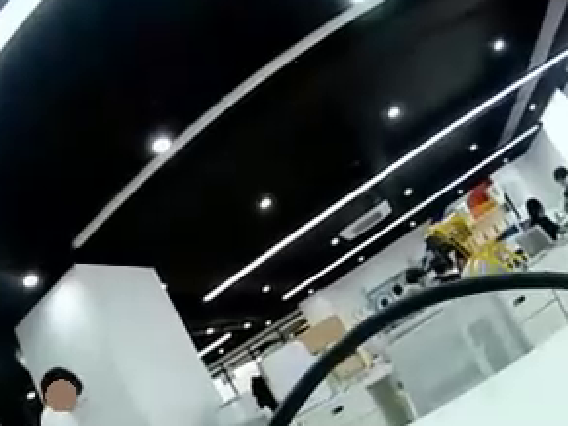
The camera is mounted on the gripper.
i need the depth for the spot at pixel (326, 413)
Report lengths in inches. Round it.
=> Depth: 83 in.
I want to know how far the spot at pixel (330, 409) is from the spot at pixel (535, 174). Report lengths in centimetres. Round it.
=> About 522 cm.
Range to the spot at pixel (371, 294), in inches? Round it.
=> The spot at pixel (371, 294) sits about 206 in away.
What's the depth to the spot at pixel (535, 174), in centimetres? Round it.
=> I'd say 546 cm.
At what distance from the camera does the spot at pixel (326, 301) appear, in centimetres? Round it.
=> Estimated at 530 cm.
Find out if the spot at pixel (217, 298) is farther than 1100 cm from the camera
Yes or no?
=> No.
